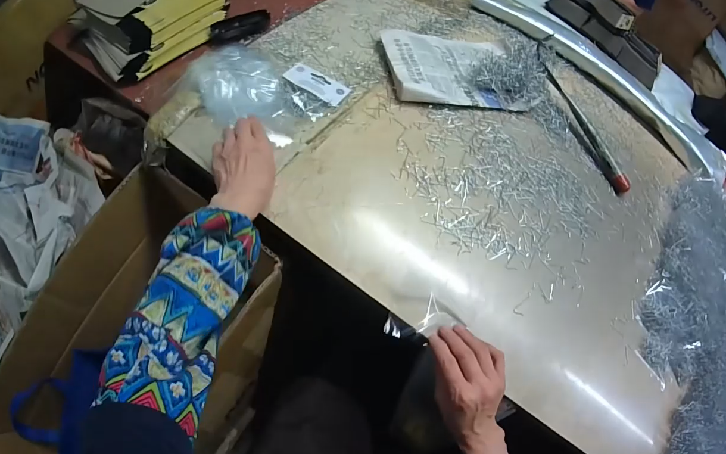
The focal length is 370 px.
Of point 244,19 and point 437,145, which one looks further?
point 244,19

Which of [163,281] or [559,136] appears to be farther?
[559,136]

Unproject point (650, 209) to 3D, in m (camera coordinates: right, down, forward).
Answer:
(0.537, -0.054, 0.531)

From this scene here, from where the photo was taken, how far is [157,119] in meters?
0.479

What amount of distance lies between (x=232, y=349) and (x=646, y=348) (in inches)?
24.53

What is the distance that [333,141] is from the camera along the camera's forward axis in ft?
1.671

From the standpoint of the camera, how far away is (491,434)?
13.88 inches

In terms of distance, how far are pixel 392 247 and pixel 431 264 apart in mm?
51

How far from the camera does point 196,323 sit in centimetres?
29.0

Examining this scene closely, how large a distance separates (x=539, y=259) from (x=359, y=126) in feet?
1.037

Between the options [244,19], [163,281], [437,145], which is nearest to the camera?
[163,281]

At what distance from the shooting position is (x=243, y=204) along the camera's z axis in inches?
15.20

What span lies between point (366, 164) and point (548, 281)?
294 millimetres

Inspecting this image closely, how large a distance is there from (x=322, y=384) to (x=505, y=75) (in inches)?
24.07

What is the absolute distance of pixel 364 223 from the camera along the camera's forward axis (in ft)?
1.500

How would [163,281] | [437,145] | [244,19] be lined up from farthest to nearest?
[244,19] > [437,145] > [163,281]

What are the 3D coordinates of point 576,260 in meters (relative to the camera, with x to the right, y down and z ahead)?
(0.311, 0.040, 0.466)

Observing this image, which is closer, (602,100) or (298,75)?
(298,75)

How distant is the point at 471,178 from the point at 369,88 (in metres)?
0.217

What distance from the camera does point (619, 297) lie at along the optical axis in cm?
44.5

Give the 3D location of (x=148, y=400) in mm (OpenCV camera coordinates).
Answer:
(-159, 123, 213)

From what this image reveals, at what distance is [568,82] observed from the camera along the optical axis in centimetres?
64.7

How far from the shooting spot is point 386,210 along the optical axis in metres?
0.468
